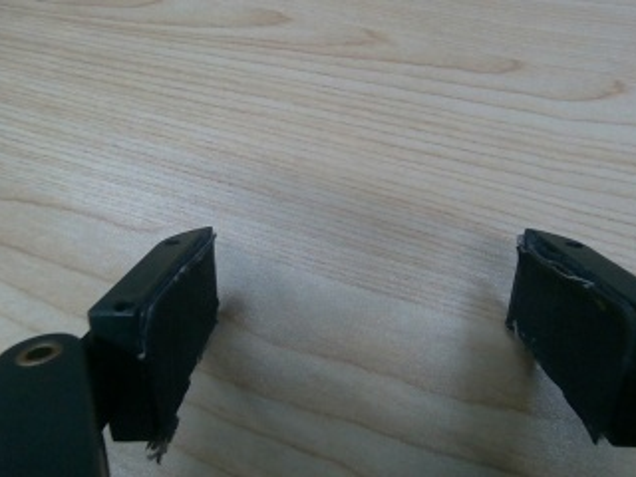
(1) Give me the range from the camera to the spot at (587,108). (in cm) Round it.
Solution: 14 centimetres
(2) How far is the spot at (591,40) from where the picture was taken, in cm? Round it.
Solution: 15 centimetres
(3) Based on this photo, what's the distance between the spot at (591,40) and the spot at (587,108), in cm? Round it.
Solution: 3 centimetres
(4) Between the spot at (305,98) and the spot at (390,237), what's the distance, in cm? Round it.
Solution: 6 centimetres
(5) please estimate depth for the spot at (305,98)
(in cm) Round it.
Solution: 14 centimetres
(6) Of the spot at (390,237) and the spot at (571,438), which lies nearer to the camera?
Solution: The spot at (571,438)
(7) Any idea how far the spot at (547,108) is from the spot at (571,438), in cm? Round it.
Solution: 10 centimetres
